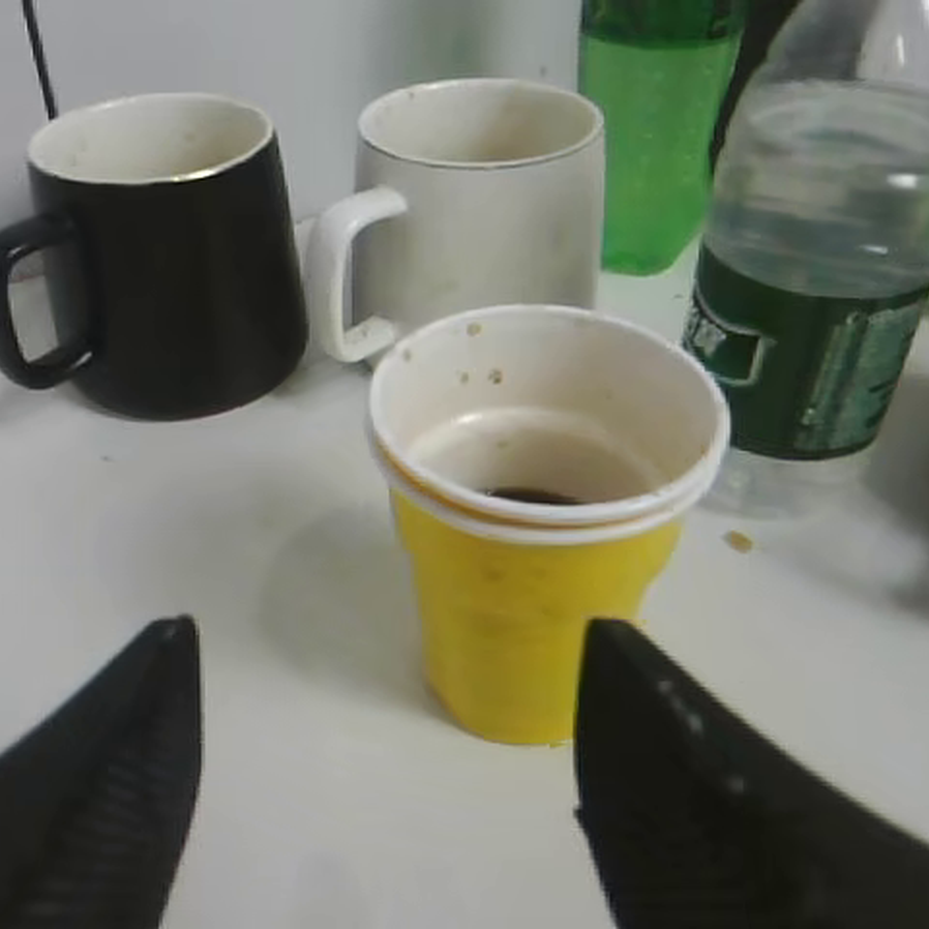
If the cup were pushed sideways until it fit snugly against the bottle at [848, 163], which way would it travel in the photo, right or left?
Right.

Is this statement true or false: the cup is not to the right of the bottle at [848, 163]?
True.

